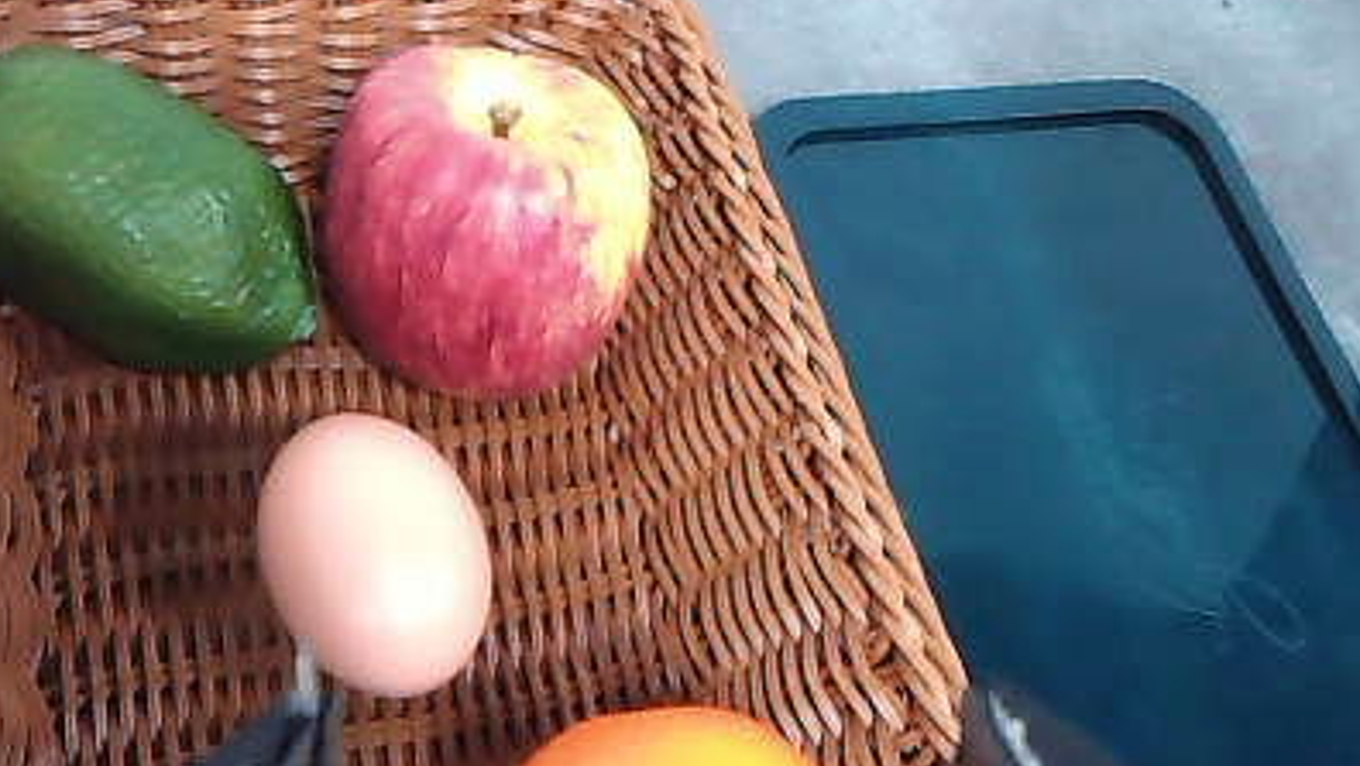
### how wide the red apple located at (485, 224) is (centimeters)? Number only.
6.6

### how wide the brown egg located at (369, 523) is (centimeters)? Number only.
4.5

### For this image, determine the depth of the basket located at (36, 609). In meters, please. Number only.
0.310

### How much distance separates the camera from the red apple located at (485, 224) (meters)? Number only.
0.311

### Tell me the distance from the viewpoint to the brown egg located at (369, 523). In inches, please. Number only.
11.8

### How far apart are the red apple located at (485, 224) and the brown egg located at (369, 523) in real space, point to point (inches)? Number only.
2.5

